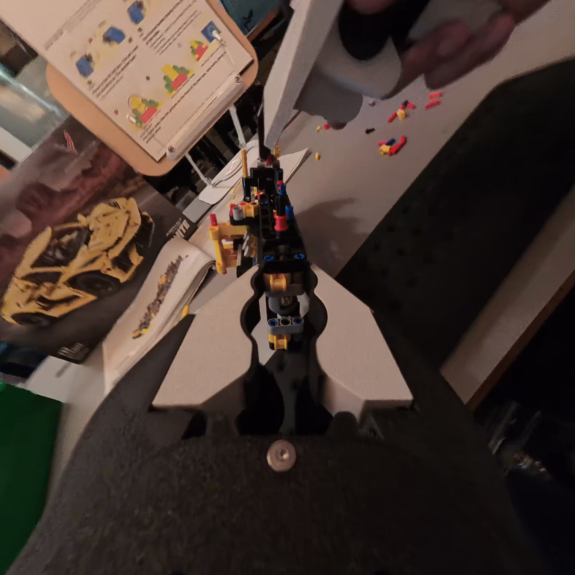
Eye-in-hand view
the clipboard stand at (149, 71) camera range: 44.9 centimeters
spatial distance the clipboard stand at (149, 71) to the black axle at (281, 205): 53.2 centimeters
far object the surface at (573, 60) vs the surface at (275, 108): the surface at (573, 60)
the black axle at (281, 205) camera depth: 14.3 centimeters
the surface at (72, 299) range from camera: 46.3 centimeters
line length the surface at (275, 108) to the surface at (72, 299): 54.5 centimeters
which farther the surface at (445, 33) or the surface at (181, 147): the surface at (181, 147)
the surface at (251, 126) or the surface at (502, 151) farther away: the surface at (251, 126)
